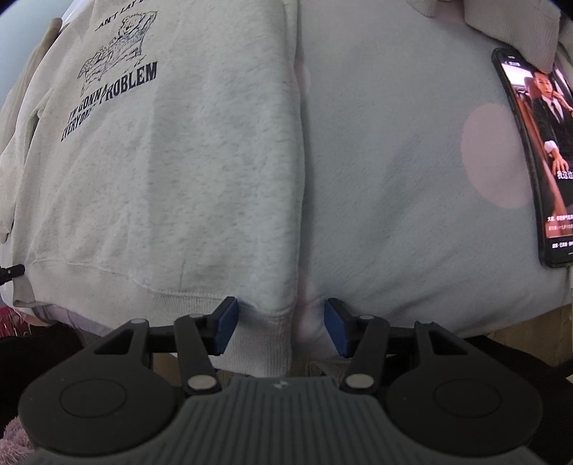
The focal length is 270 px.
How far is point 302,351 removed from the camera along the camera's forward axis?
0.460ft

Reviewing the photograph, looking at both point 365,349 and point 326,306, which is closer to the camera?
point 365,349

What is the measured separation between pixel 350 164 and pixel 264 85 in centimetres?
7.0

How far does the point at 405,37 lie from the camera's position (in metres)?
0.125

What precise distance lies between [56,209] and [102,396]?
306mm

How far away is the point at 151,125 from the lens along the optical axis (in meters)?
0.172

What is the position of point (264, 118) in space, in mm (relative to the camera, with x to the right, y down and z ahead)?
(-11, -70, 143)

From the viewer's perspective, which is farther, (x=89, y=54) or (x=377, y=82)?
(x=89, y=54)

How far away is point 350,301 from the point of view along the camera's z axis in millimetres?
137

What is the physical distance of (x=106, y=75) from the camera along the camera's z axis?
22.5cm

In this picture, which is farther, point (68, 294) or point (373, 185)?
point (68, 294)

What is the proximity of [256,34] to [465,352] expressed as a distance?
204 mm

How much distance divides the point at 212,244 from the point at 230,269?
0.019 m

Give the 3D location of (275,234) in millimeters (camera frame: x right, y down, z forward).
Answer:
(-4, -3, 138)

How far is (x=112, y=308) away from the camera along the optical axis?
0.180 m

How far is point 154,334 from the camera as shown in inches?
3.21

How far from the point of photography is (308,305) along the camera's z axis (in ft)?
0.472

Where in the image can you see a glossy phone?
[537,157]
